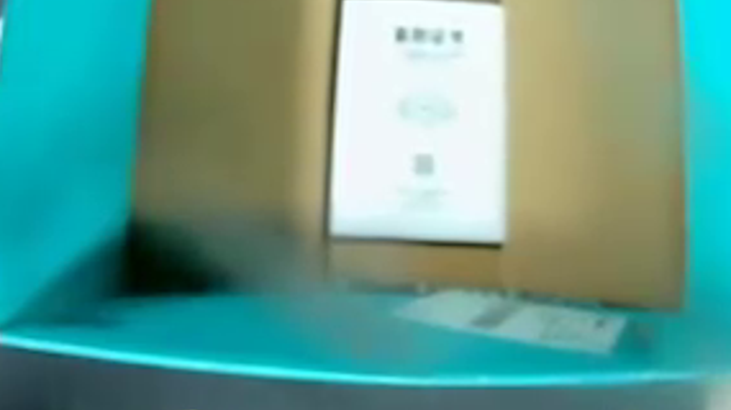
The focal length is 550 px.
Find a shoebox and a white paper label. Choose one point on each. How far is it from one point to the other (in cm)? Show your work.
Shoebox: at (414, 67), depth ≈ 34.7 cm
White paper label: at (419, 121), depth ≈ 34.7 cm
Difference in the image plane ≈ 3.7 cm
Depth difference = 34.7 - 34.7 = 0.0 cm
Total distance = sqrt(difference in the image plane^2 + depth difference^2) = sqrt(3.7^2 + 0.0^2) = 3.7 cm
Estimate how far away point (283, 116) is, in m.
0.346
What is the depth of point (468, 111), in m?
0.347
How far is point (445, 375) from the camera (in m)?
0.191
